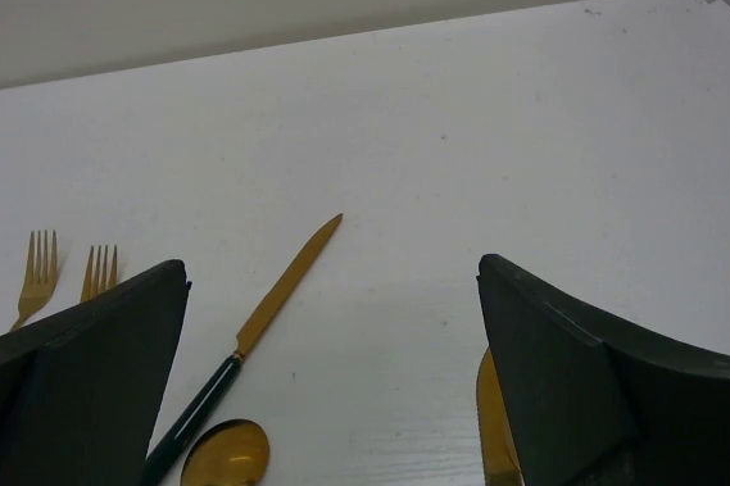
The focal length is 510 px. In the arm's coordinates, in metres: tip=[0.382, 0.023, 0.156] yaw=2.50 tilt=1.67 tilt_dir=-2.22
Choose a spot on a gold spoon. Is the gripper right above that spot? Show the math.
Gold spoon: at (226, 462)
Going straight down, the gripper lands at: (387, 439)
Error right in the picture ≈ -0.076 m
Error up in the picture ≈ -0.008 m
Picture right, in the arm's axes = (cos(yaw), sin(yaw)) = (cos(2.50), sin(2.50)) = (-0.801, 0.598)
Picture up, in the arm's axes = (-sin(yaw), cos(yaw)) = (-0.598, -0.801)
Move = error right × picture right + error up × picture up = -0.076 × (-0.801, 0.598) + (-0.008) × (-0.598, -0.801) = (0.066, -0.039) m
Target = tip + move = (0.382, 0.023) + (0.066, -0.039) = (0.448, -0.016) m
Distance to move = √(0.066² + (-0.039)²) = 0.077 m
Lined up (within 0.02 m)? 0.077 ≥ 0.02, so no
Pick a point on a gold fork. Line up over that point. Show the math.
Gold fork: at (41, 275)
Going straight down, the gripper lands at: (387, 439)
Error right in the picture ≈ -0.231 m
Error up in the picture ≈ 0.119 m
Picture right, in the arm's axes = (cos(yaw), sin(yaw)) = (cos(2.50), sin(2.50)) = (-0.801, 0.598)
Picture up, in the arm's axes = (-sin(yaw), cos(yaw)) = (-0.598, -0.801)
Move = error right × picture right + error up × picture up = -0.231 × (-0.801, 0.598) + 0.119 × (-0.598, -0.801) = (0.114, -0.233) m
Target = tip + move = (0.382, 0.023) + (0.114, -0.233) = (0.496, -0.210) m
Distance to move = √(0.114² + (-0.233)²) = 0.259 m
Lined up before moving (within 0.02 m)? 0.259 ≥ 0.02, so no
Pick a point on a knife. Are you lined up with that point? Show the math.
Knife: at (184, 430)
Going straight down, the gripper lands at: (387, 439)
Error right in the picture ≈ -0.102 m
Error up in the picture ≈ 0.008 m
Picture right, in the arm's axes = (cos(yaw), sin(yaw)) = (cos(2.50), sin(2.50)) = (-0.801, 0.598)
Picture up, in the arm's axes = (-sin(yaw), cos(yaw)) = (-0.598, -0.801)
Move = error right × picture right + error up × picture up = -0.102 × (-0.801, 0.598) + 0.008 × (-0.598, -0.801) = (0.077, -0.067) m
Target = tip + move = (0.382, 0.023) + (0.077, -0.067) = (0.459, -0.044) m
Distance to move = √(0.077² + (-0.067)²) = 0.102 m
Lined up (within 0.02 m)? 0.102 ≥ 0.02, so no
